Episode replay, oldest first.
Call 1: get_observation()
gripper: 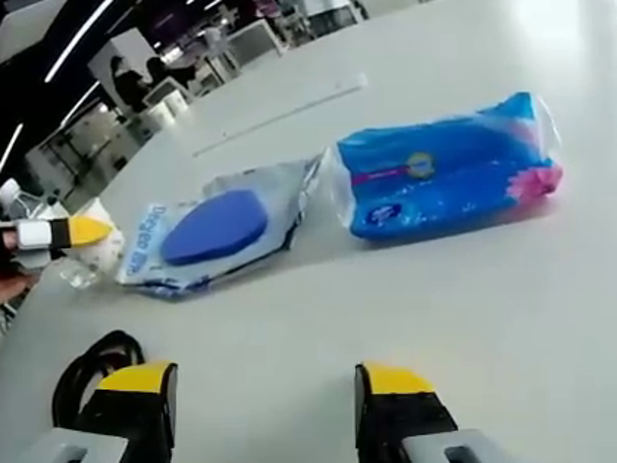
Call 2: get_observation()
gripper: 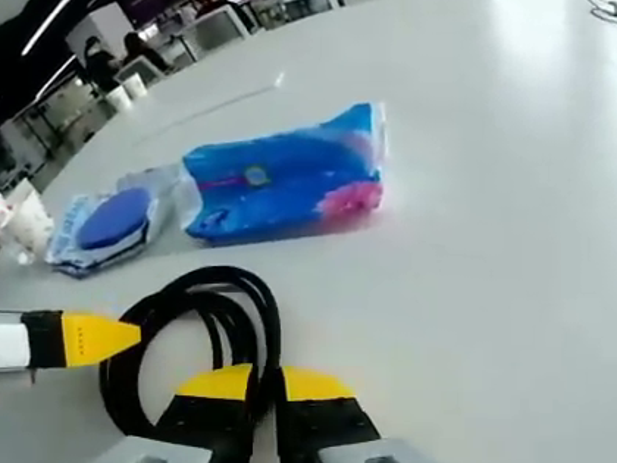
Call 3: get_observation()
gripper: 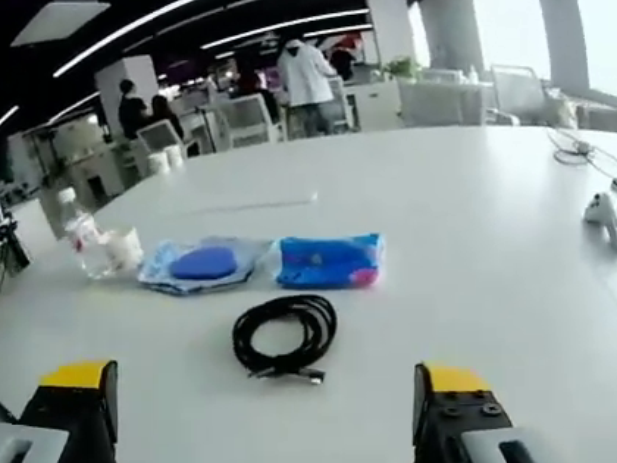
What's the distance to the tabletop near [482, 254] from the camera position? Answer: The z-distance from the camera to the tabletop near [482, 254] is 383 millimeters.
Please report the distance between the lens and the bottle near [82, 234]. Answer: From where the picture was taken, the bottle near [82, 234] is about 433 millimeters away.
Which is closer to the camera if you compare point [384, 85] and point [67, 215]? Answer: From the camera's viewpoint, the closer of point [384, 85] and point [67, 215] is point [67, 215].
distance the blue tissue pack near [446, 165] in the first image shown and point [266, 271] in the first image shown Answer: The 3D distance between the blue tissue pack near [446, 165] in the first image shown and point [266, 271] in the first image shown comes to 134 millimeters.
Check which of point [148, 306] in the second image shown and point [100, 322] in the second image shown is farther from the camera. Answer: Comparing point [148, 306] in the second image shown with point [100, 322] in the second image shown, the object at greater depth is point [148, 306] in the second image shown.
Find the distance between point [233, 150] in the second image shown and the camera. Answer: The camera sees point [233, 150] in the second image shown at a depth of 197 millimeters.
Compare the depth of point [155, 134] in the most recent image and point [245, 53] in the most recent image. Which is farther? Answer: Comparing how far point [155, 134] in the most recent image and point [245, 53] in the most recent image are from the camera, the farther is point [245, 53] in the most recent image.
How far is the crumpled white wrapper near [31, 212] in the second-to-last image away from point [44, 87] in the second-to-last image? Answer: The direct distance between the crumpled white wrapper near [31, 212] in the second-to-last image and point [44, 87] in the second-to-last image works out to 5268 millimeters.
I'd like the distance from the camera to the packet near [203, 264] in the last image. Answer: The packet near [203, 264] in the last image lies at roughly 450 millimeters from the camera.
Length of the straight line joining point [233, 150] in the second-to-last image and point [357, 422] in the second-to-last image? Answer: Going straight from point [233, 150] in the second-to-last image to point [357, 422] in the second-to-last image covers 176 millimeters.
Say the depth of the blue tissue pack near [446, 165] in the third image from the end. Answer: Along the camera's viewing axis, the blue tissue pack near [446, 165] in the third image from the end is 175 millimeters out.
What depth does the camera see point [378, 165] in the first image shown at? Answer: Looking through the camera, point [378, 165] in the first image shown is about 184 millimeters away.
